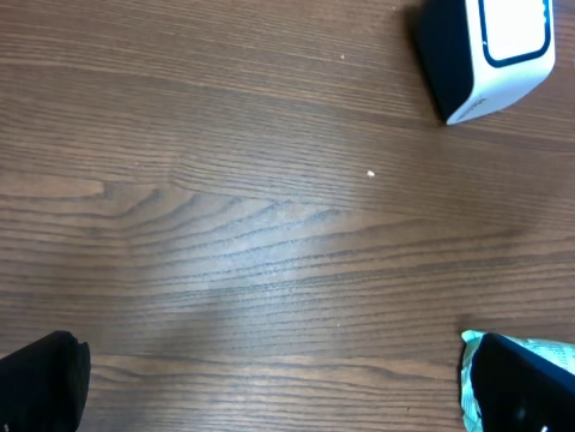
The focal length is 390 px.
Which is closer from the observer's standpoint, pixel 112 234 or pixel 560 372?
pixel 560 372

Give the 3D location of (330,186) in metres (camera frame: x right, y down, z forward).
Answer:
(0.036, -0.025, 0.333)

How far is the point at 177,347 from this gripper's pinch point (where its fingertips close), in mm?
207

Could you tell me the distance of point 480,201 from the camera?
37.3cm

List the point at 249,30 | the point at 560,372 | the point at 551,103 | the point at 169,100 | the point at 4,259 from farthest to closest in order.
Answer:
the point at 551,103 > the point at 249,30 > the point at 169,100 > the point at 4,259 > the point at 560,372

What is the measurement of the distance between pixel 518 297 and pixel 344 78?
255mm

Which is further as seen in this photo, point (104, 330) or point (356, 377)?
point (356, 377)

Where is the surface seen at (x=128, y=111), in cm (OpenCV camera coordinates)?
(-12.4, -8.2, 29.8)

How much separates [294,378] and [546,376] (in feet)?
0.81

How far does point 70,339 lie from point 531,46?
0.39m

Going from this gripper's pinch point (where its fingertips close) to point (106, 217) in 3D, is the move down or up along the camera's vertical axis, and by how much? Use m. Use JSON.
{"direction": "up", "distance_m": 0.033}

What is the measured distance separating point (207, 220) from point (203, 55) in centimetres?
14.0

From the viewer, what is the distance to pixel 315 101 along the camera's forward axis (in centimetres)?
34.4

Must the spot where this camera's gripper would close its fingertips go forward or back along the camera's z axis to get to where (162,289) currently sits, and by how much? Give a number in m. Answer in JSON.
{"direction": "forward", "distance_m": 0.187}

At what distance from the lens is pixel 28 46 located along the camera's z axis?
0.28 m

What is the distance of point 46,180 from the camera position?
0.894 feet

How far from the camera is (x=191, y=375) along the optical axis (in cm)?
27.7

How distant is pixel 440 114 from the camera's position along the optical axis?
378 millimetres

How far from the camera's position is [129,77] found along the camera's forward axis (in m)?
0.30

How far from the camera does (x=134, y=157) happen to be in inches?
11.53

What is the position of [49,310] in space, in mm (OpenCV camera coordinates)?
(-165, 65, 259)

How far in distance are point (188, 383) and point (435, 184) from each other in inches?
10.60

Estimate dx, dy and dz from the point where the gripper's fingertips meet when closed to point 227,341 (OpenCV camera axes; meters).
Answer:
(-0.040, 0.059, 0.193)

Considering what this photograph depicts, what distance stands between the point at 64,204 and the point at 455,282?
0.33 metres

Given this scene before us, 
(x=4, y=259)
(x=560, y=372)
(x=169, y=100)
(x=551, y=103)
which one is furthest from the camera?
(x=551, y=103)

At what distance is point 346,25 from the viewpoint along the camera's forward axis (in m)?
0.37

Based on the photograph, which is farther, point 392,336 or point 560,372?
point 392,336
